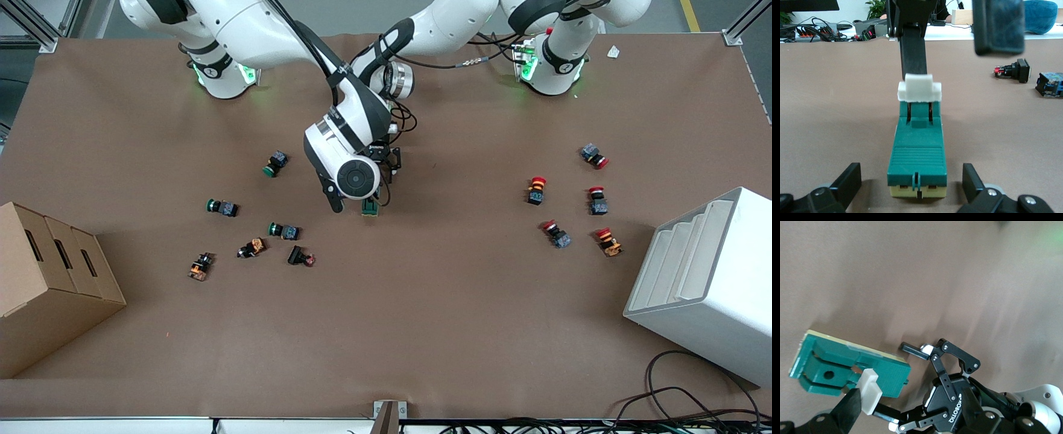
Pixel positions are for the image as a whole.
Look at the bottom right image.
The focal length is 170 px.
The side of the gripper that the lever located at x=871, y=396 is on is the left.
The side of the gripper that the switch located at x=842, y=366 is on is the left.
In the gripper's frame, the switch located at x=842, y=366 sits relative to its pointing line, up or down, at 2.5 centimetres up.
